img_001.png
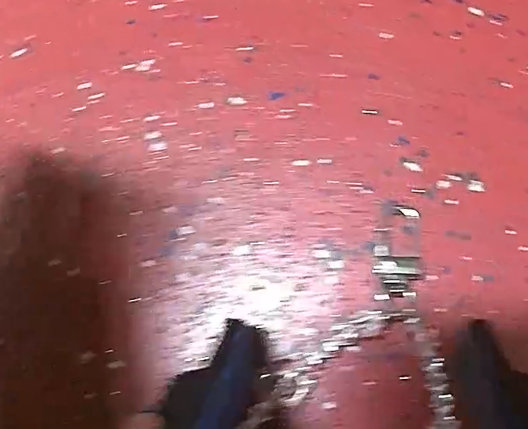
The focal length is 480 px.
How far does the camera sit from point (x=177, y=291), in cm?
14
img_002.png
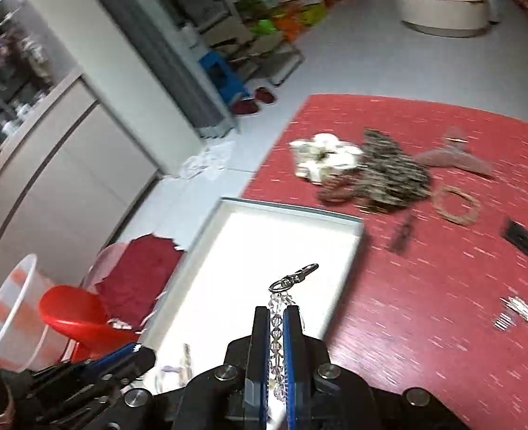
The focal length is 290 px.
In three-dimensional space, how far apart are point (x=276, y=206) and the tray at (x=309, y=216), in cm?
5
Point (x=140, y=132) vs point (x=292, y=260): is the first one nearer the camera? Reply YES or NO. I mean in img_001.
NO.
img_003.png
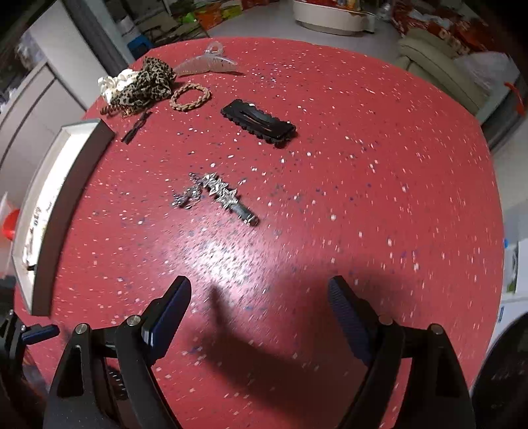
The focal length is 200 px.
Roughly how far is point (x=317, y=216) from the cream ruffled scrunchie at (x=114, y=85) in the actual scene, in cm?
40
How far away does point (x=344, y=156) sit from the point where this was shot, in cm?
16
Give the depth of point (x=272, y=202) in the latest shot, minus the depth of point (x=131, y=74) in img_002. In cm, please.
-109
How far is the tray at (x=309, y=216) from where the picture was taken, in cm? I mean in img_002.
34
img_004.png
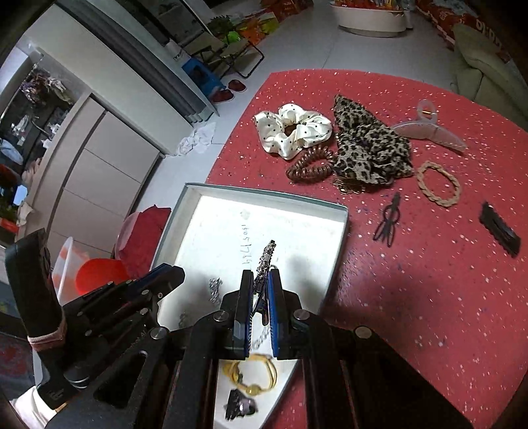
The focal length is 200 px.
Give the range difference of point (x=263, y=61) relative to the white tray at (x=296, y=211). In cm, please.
123
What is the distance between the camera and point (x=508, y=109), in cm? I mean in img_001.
14
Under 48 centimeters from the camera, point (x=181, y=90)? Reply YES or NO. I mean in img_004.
NO.
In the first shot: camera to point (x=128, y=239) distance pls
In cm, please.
15
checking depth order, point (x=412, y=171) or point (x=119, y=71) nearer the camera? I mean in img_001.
point (x=412, y=171)
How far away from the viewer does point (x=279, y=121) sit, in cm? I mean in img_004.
23
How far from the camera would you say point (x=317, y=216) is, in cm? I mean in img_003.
15
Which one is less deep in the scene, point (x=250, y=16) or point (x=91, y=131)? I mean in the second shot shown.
point (x=91, y=131)
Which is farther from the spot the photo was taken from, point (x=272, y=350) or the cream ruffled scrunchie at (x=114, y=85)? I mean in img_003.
cream ruffled scrunchie at (x=114, y=85)
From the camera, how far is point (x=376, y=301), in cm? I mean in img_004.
15
